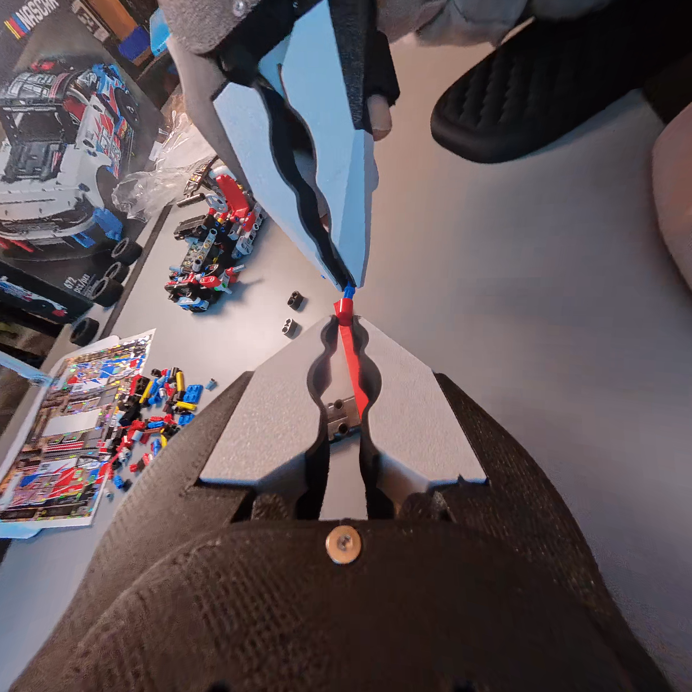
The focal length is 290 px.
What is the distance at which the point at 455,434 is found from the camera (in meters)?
0.075

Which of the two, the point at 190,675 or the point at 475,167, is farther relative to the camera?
the point at 475,167

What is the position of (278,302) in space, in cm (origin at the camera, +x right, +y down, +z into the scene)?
(-6.4, -4.1, 27.2)

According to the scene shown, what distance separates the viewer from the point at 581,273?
163mm

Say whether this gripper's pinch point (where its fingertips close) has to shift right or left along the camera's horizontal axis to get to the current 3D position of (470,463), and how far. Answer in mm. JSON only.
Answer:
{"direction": "right", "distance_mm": 29}

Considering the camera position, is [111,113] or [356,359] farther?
[111,113]

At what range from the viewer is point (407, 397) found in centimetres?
8.6

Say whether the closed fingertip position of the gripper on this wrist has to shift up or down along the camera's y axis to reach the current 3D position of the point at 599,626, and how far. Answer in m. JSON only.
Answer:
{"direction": "down", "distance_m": 0.057}

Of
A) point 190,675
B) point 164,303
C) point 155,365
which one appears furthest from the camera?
point 164,303

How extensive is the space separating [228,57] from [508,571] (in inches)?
7.47

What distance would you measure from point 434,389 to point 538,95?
255 millimetres

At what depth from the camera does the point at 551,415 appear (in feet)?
0.462

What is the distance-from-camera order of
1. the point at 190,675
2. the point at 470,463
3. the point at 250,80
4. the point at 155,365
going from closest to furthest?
the point at 190,675, the point at 470,463, the point at 250,80, the point at 155,365

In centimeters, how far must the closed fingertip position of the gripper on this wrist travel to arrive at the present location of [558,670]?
13.1

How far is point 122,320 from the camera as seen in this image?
405 millimetres

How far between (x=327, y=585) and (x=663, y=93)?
0.325 metres

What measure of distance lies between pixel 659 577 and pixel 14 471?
524mm

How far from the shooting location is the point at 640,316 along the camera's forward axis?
0.142 meters

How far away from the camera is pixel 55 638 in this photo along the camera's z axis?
4.3 centimetres

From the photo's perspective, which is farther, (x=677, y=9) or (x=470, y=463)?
(x=677, y=9)

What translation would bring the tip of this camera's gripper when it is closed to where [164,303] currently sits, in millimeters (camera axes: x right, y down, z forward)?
(-232, -40, 218)

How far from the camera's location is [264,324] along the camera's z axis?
266 mm

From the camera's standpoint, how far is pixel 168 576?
0.151 feet

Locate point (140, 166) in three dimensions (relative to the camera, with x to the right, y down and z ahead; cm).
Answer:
(-37.0, -32.3, 52.3)

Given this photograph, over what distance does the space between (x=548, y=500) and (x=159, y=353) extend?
366mm

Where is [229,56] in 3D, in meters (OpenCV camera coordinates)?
(-0.049, -0.121, 0.122)

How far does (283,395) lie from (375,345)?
4.1 cm
